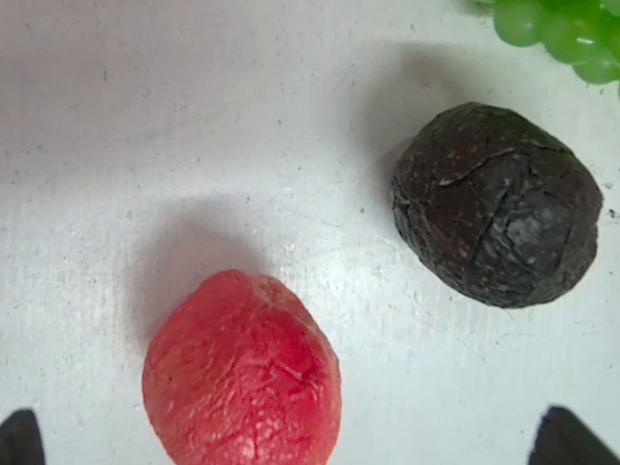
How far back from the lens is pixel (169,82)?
I'd say 175 millimeters.
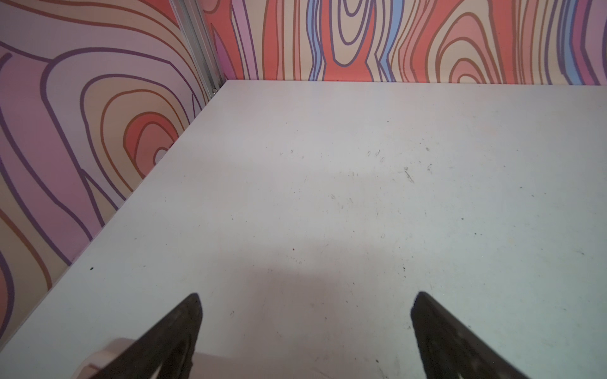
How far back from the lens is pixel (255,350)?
I'd say 147 millimeters.
